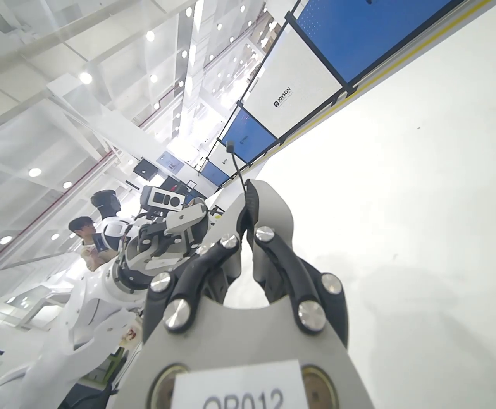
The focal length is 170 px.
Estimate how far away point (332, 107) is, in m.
2.004
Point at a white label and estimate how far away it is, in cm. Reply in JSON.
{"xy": [274, 385], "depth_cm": 4.2}
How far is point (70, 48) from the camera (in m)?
2.764
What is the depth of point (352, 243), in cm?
20.1
